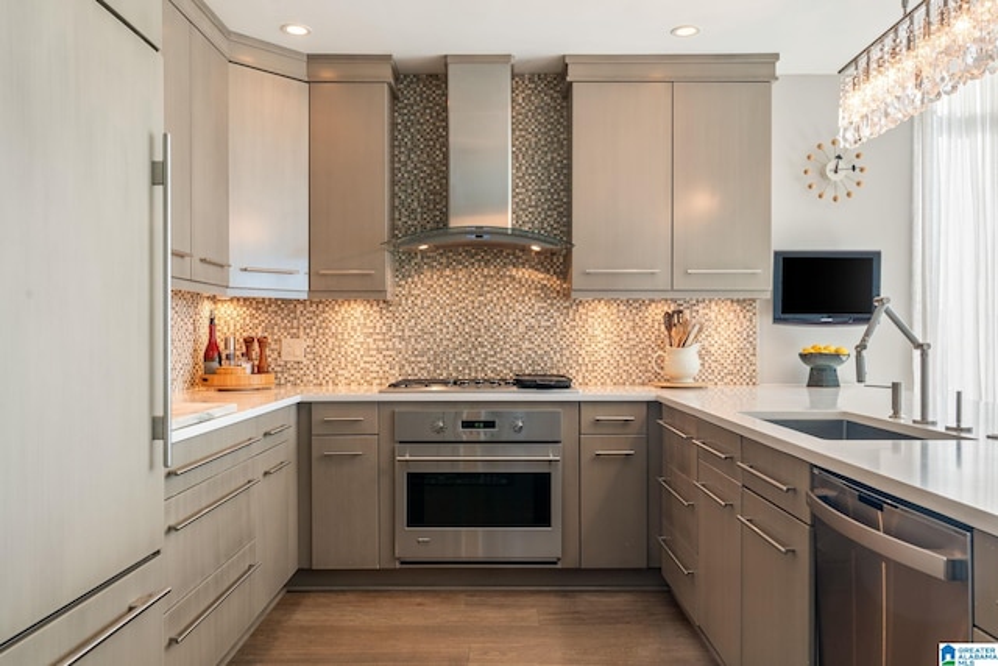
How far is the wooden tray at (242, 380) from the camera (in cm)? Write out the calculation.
Edges: (201, 378), (275, 378)
Actual span: about 34.6 cm
Span in the image = 275 - 201 = 74 px
Focal length: about 690 px
Depth = focal length * actual span / span in the image = 690 * 34.6 / 74 = 322.6 cm
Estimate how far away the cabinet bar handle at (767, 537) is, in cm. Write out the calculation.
Edges: (737, 516), (791, 554)
Actual span: about 18.0 cm
Span in the image = sqrt((791 - 737)^2 + (554 - 516)^2) = 66 px
Depth = focal length * actual span / span in the image = 690 * 18.0 / 66 = 188.2 cm
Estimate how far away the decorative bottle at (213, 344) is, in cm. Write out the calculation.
Edges: (212, 312), (211, 374)
Actual span: about 29.6 cm
Span in the image = sqrt((212 - 211)^2 + (374 - 312)^2) = 62 px
Depth = focal length * actual span / span in the image = 690 * 29.6 / 62 = 329.4 cm
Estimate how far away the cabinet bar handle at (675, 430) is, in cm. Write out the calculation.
Edges: (657, 420), (690, 439)
Actual span: about 16.2 cm
Span in the image = sqrt((690 - 657)^2 + (439 - 420)^2) = 38 px
Depth = focal length * actual span / span in the image = 690 * 16.2 / 38 = 294.2 cm
